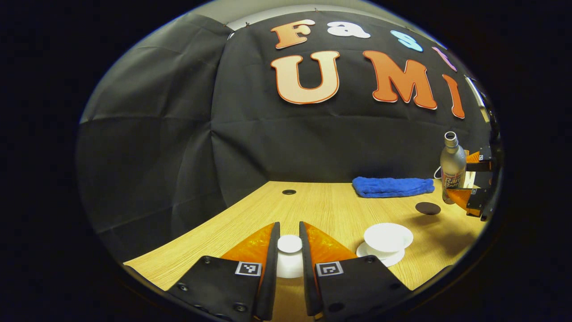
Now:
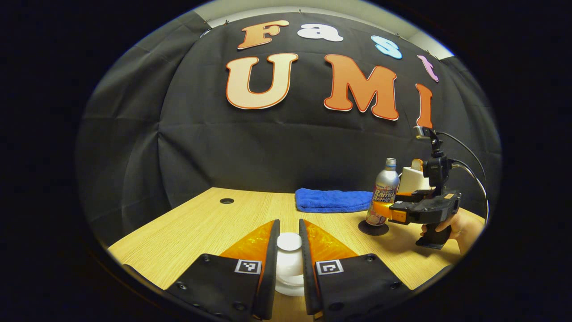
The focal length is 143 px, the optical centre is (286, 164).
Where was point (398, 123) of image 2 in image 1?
[438, 112]
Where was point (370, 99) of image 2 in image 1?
[411, 90]
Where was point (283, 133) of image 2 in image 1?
[340, 125]
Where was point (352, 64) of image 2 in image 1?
[388, 59]
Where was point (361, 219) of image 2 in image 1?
[416, 202]
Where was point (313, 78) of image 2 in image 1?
[358, 72]
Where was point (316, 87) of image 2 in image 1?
[362, 81]
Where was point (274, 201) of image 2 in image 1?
[334, 190]
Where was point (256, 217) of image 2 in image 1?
[323, 204]
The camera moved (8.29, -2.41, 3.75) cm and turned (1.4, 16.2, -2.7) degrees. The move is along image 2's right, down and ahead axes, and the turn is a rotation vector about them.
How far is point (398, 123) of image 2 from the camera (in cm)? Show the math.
Same point in image 1: (438, 112)
Lens distortion: too large to triangulate
Estimated depth ≈ 49.2 cm
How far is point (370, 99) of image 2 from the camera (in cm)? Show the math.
Same point in image 1: (411, 90)
Lens distortion: too large to triangulate
Estimated depth ≈ 48.0 cm
